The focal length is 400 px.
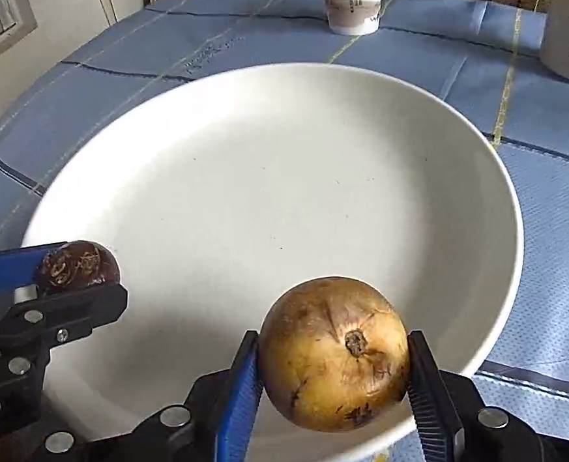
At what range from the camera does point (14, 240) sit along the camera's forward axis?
251 millimetres

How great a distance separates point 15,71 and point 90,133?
3.541 ft

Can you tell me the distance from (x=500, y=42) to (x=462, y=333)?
347mm

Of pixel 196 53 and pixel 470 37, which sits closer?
pixel 470 37

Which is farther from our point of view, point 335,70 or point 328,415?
point 335,70

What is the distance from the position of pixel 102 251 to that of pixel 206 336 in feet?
0.198

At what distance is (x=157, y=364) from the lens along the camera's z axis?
166 millimetres

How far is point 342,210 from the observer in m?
0.209

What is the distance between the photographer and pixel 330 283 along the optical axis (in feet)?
0.367

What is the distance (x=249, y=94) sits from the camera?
0.268 m

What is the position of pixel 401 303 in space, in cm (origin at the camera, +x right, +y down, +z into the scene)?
(5.0, 3.2, 16.8)

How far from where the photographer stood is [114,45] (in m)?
0.459

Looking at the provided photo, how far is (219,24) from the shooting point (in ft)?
1.454

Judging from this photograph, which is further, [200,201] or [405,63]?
[405,63]

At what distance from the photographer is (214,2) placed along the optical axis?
510 mm

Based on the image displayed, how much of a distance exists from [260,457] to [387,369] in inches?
2.17

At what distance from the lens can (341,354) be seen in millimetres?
96

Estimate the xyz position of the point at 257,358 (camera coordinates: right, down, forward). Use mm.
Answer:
(-8, 35, 107)

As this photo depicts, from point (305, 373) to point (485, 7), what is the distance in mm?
472

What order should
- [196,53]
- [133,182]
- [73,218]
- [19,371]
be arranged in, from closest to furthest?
[19,371], [73,218], [133,182], [196,53]

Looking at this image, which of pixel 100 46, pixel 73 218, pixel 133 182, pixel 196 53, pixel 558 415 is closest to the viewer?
pixel 558 415

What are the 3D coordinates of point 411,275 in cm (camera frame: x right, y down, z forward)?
(5.8, 2.0, 17.6)

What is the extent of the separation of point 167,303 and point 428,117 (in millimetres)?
174
